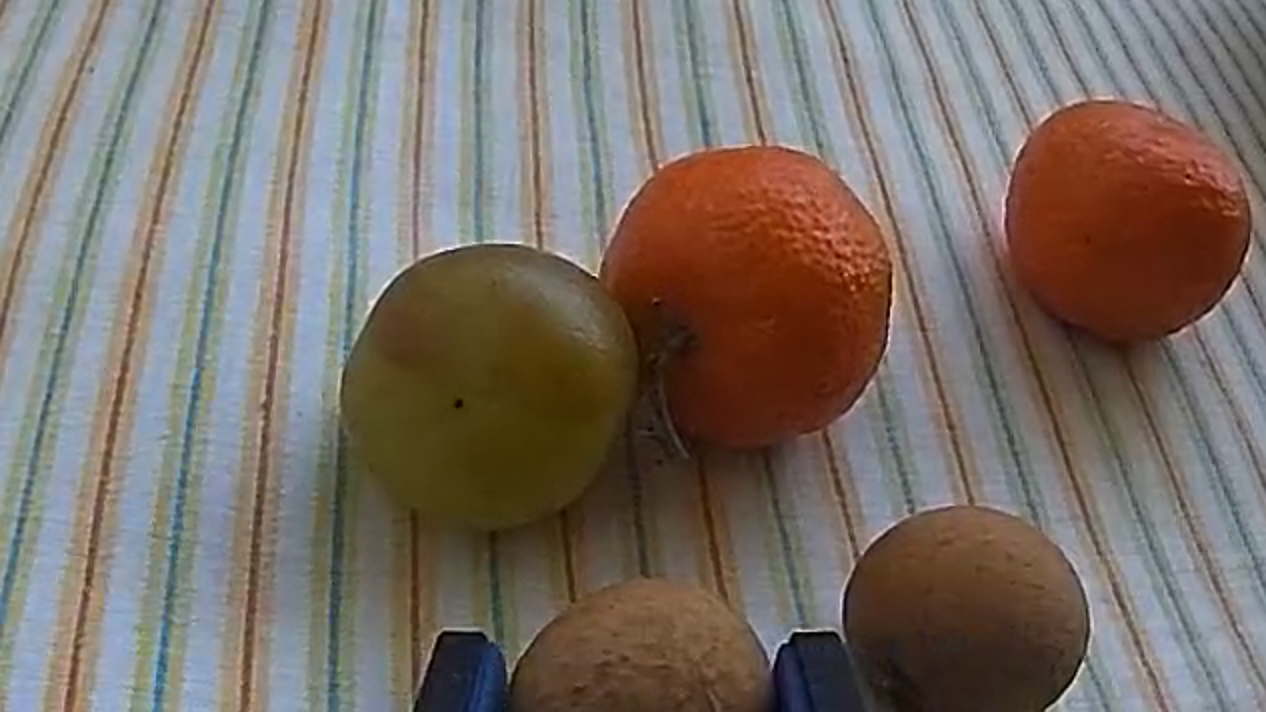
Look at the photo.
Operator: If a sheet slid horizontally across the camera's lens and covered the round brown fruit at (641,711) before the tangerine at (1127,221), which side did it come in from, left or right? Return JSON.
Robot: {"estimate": "left"}
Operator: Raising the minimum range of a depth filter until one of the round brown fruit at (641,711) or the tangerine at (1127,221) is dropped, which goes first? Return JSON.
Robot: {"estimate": "the round brown fruit"}
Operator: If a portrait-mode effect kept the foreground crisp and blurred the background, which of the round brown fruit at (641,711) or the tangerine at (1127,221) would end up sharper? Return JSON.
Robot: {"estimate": "the round brown fruit"}
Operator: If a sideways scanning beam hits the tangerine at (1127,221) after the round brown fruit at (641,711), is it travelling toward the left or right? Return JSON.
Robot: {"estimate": "right"}
